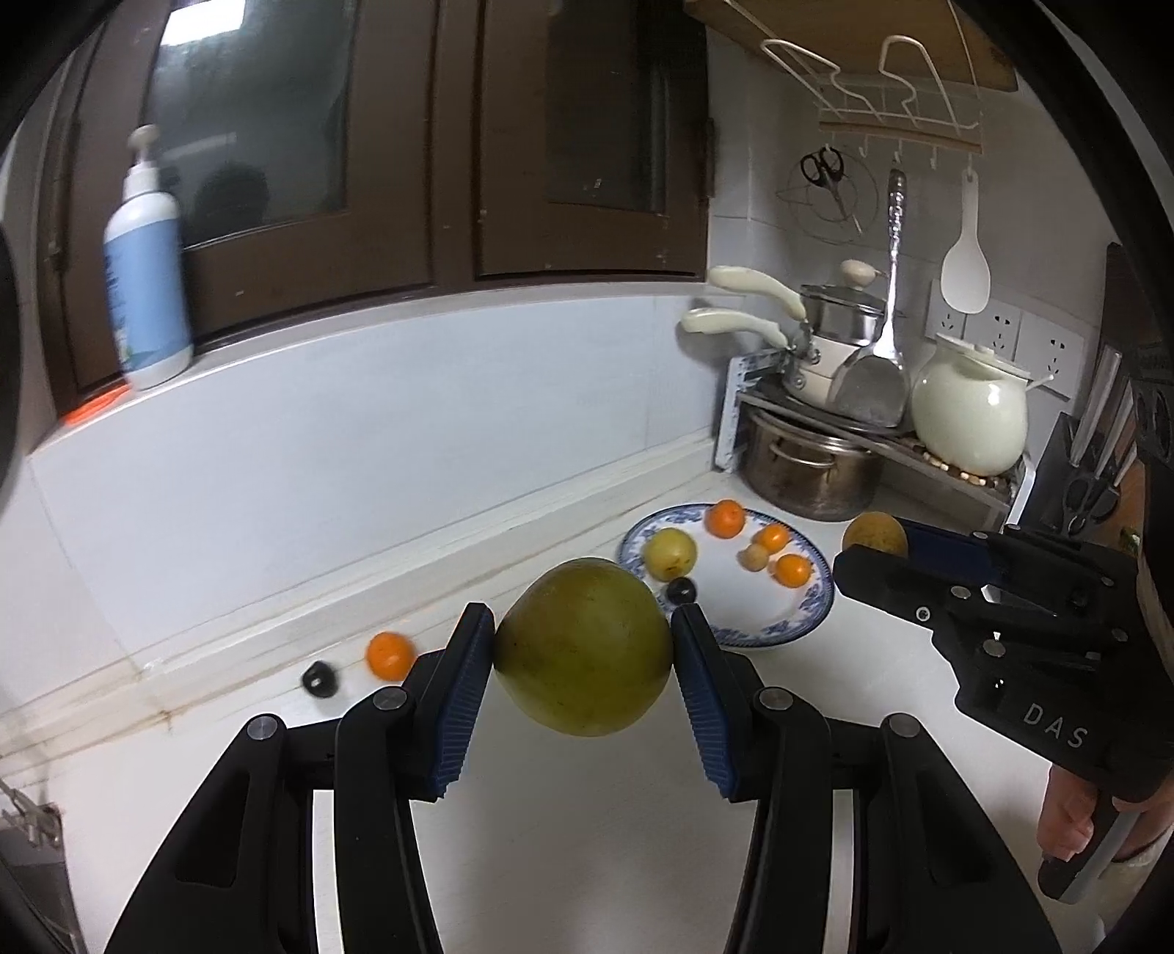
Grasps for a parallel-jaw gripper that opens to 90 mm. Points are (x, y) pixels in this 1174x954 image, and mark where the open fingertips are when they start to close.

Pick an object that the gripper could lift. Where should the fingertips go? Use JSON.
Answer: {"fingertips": [[735, 566], [772, 561]]}

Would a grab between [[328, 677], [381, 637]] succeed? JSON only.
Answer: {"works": false, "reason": "finger_hits_object"}

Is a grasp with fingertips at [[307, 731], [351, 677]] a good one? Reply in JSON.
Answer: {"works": false, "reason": "slips"}

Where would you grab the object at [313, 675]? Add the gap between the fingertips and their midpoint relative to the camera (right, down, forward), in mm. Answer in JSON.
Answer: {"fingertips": [[297, 704], [349, 670]], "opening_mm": 53, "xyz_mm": [-198, 146, 282]}

